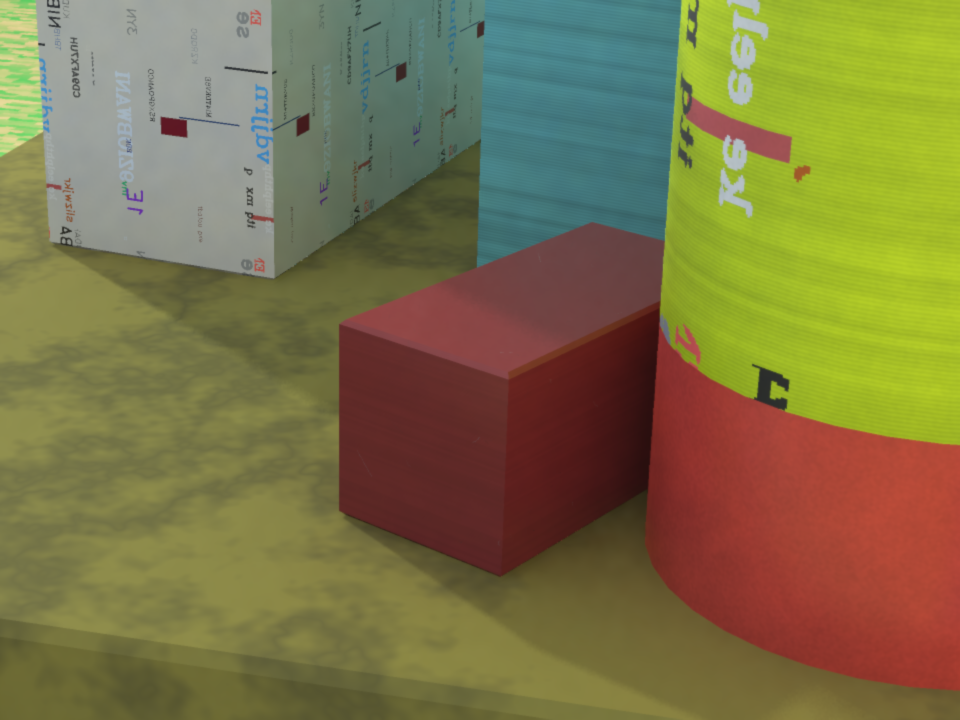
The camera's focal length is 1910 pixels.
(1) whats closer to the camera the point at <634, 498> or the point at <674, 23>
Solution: the point at <634, 498>
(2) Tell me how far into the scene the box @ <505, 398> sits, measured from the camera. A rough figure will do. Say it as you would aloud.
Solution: three hundred millimetres
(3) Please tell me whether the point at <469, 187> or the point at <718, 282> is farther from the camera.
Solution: the point at <469, 187>
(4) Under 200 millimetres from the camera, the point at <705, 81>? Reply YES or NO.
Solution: NO
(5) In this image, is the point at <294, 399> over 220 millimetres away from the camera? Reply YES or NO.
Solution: YES
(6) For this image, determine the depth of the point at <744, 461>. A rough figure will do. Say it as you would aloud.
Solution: two hundred eighty-seven millimetres
